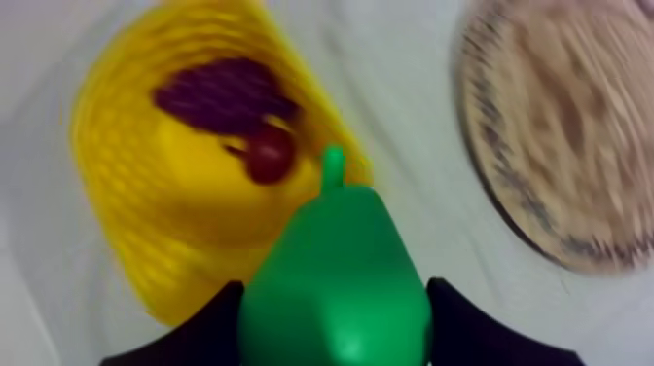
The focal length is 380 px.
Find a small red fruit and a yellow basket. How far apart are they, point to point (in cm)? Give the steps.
Small red fruit: pixel (270, 156), depth ≈ 30.2 cm
Yellow basket: pixel (127, 195), depth ≈ 29.5 cm
Gap in the image plane ≈ 13.1 cm
Depth gap = 30.2 − 29.5 = 0.7 cm
Straight-line distance = √(gap in the image plane² + depth gap²) = √(13.1² + 0.7²) = 13.1 cm
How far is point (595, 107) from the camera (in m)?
0.298
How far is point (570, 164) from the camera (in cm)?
30.3
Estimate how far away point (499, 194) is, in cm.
31.0
